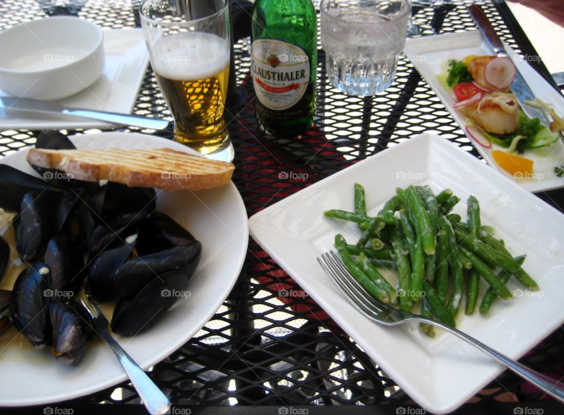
Q: Depth of the orange segment from the viewer?
A: 22.7 in
Q: Could you estimate how far the green bean at (453, 267) is from the camera?
A: 18.9 in
Q: If I'm looking through this camera, how far away is the toasted bread slice at (136, 168)?
A: 18.8 in
Q: When you look at this photo, can you tell me which of the two, the silver fork at (128, 364) or the knife blade at (502, 52), is positioned farther away from the camera that took it?
A: the knife blade
Q: How far would I have to move to get from the silver fork at (128, 364) to the toasted bread slice at (136, 168) in a straight line?
A: 5.9 in
Q: From this vantage point, how far off is the black mussel shell at (156, 268)?
A: 17.0 in
